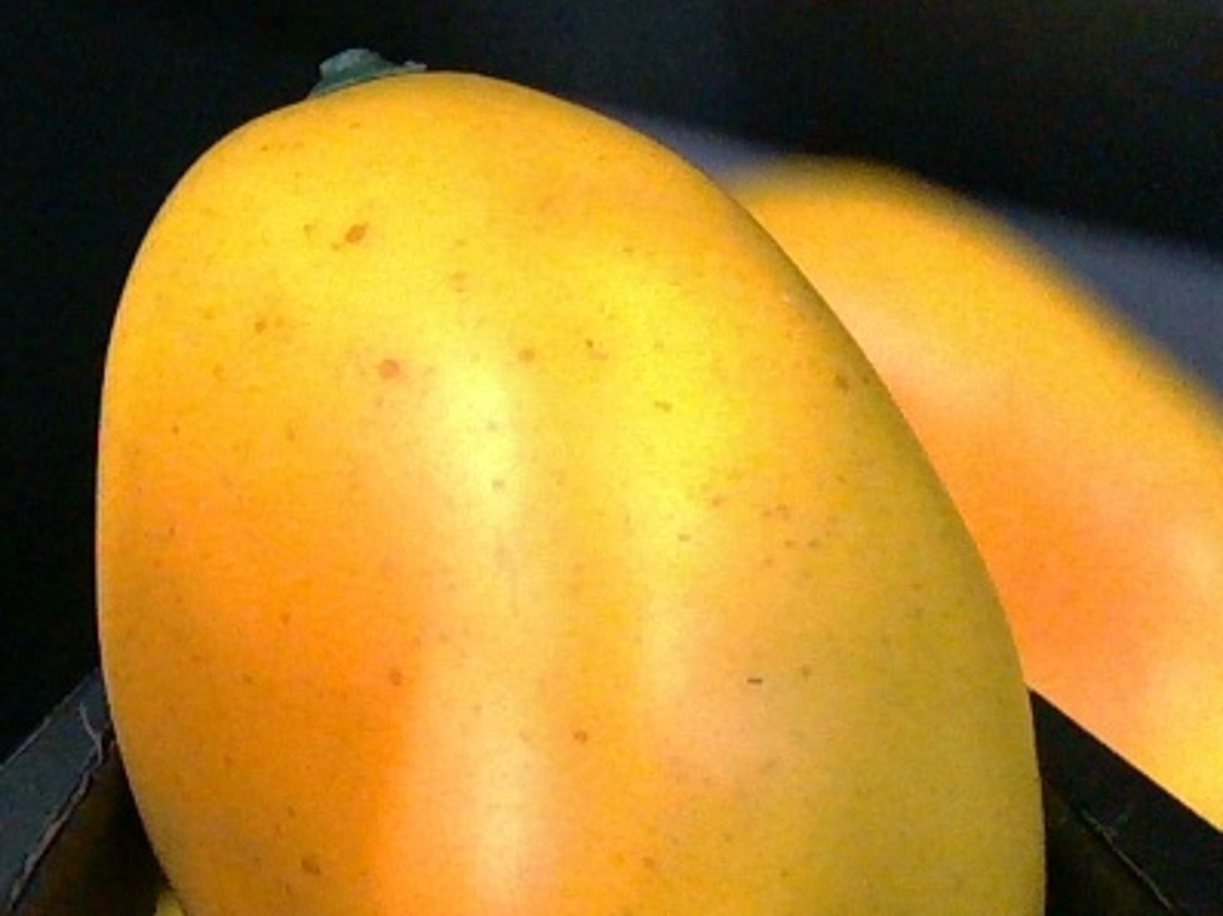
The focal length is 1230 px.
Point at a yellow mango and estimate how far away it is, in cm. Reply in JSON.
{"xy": [551, 647], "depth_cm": 6.4}
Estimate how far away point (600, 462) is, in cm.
6.6
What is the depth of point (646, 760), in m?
0.064
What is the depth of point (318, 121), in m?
0.079
